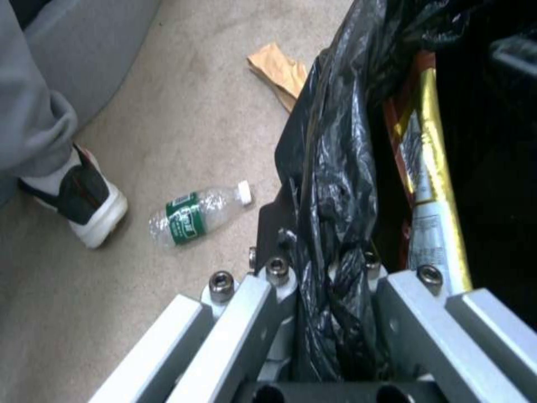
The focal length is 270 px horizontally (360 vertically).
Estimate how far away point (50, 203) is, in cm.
43.1
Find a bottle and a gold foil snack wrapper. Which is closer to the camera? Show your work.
Bottle: at (194, 214), depth ≈ 45.8 cm
Gold foil snack wrapper: at (411, 111), depth ≈ 14.6 cm
Comparison: 14.6 < 45.8
Answer: gold foil snack wrapper
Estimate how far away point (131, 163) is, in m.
0.591
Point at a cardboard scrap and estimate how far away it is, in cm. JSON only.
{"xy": [284, 74], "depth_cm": 57.9}
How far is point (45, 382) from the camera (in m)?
0.417
